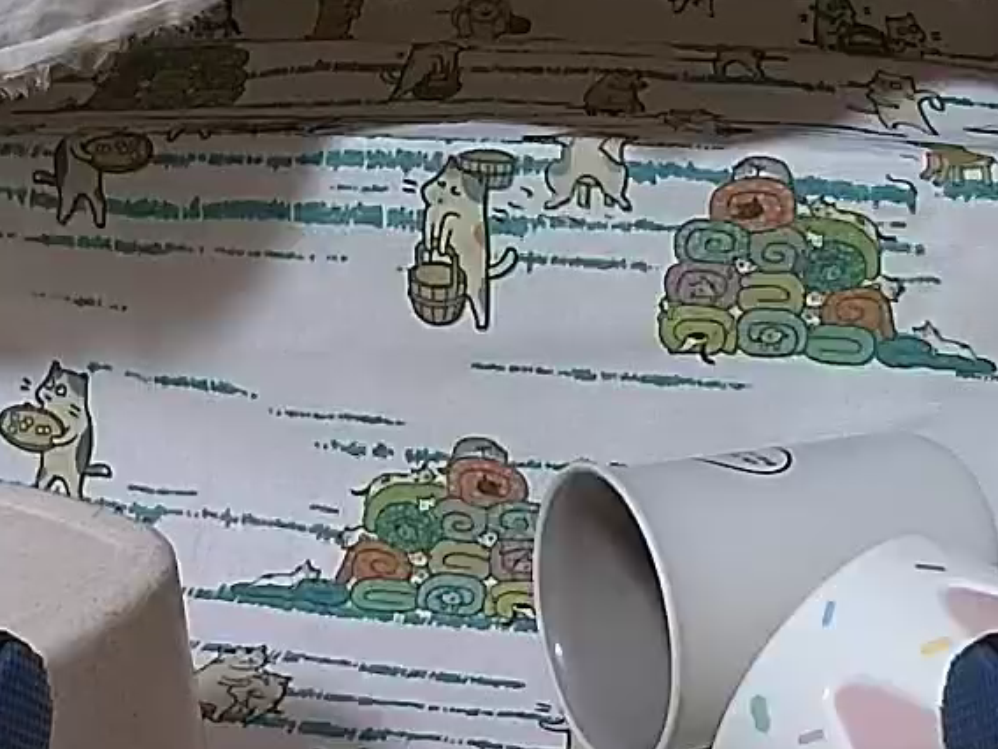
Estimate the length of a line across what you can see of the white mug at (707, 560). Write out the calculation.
True size ≈ 12.2 cm
Opposite edges: (548, 664), (907, 432)
Apparent size = sqrt((907 - 548)^2 + (664 - 432)^2) = 427 px
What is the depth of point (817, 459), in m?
0.276
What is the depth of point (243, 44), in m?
0.457
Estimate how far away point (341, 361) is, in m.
0.351
